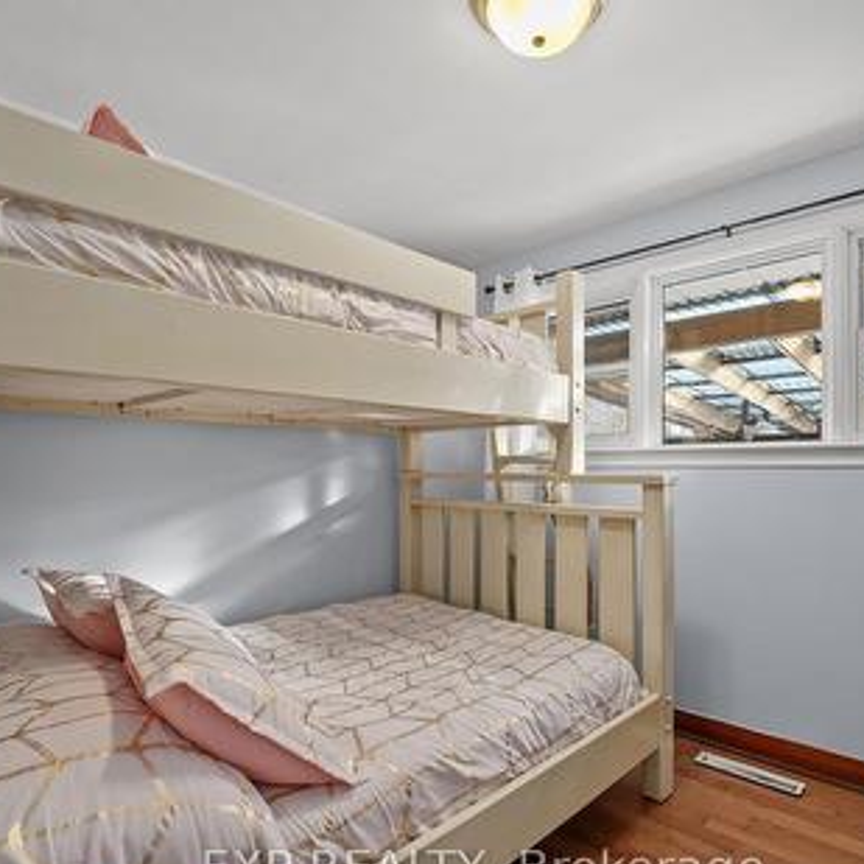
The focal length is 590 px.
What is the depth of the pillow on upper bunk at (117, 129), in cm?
132.3
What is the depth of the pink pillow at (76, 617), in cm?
129.0
